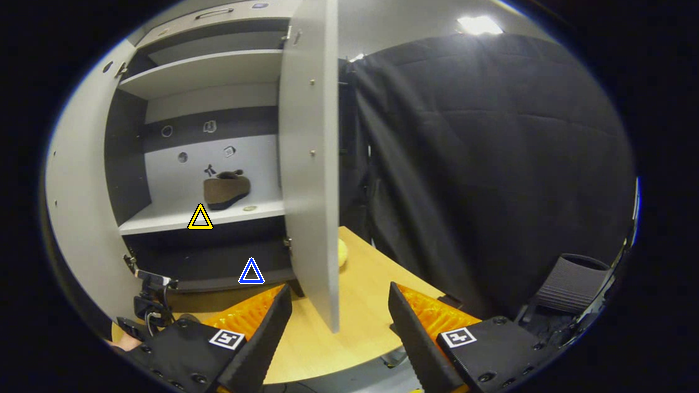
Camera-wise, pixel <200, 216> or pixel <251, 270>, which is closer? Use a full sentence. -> Of pixel <200, 216> and pixel <251, 270>, the lower depth value goes to pixel <200, 216>.
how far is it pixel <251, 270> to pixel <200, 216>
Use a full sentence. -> Pixel <200, 216> lies at a distance from pixel <251, 270> of about 9.7 inches.
